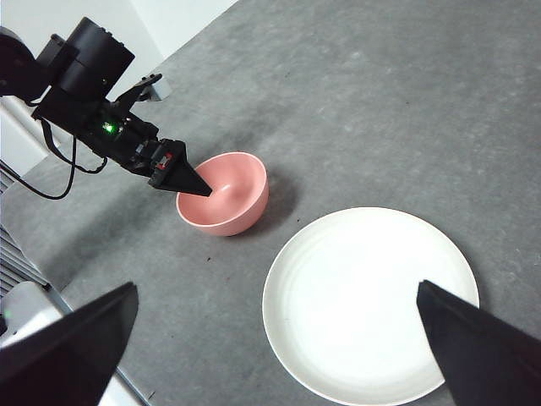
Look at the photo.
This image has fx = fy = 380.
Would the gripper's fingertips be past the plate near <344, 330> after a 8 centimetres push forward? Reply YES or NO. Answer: NO
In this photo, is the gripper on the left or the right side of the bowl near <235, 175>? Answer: right
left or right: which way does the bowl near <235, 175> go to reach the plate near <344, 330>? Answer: right
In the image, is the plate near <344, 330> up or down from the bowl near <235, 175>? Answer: down
